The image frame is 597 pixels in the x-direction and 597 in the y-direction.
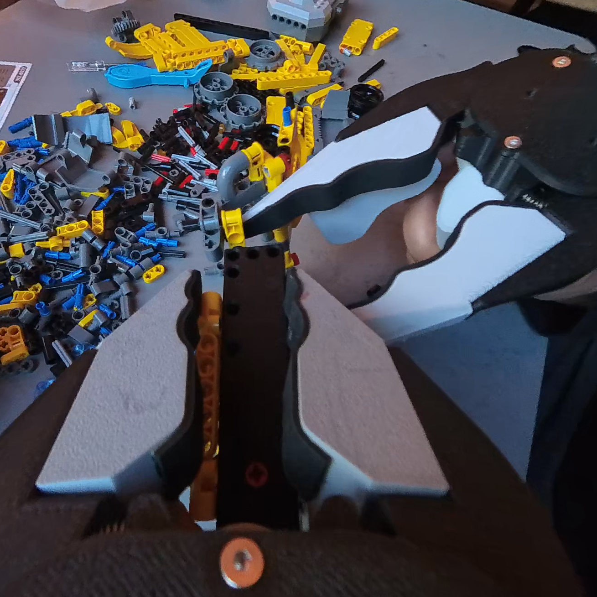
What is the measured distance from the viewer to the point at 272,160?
0.548 ft

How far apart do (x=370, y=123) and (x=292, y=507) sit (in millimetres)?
156

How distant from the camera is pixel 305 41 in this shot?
389 millimetres

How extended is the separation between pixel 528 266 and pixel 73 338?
0.22m

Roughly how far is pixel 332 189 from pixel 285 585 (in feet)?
0.47

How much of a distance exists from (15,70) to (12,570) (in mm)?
429

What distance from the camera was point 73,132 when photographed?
0.837 ft

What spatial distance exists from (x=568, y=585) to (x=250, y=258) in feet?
0.41

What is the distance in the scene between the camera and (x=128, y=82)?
1.048 ft

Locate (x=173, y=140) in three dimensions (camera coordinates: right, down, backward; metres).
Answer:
(-0.105, -0.130, -0.293)

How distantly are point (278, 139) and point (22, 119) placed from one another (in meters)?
0.22

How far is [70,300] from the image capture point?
211mm

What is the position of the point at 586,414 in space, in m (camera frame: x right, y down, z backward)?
(0.234, 0.096, -0.342)

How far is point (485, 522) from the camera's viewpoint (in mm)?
62

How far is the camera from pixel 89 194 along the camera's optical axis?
255 mm

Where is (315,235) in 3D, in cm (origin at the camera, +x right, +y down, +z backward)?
(1.0, -4.7, -27.9)

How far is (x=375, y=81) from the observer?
1.226 feet

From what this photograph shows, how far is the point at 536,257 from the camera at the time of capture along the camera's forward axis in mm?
138
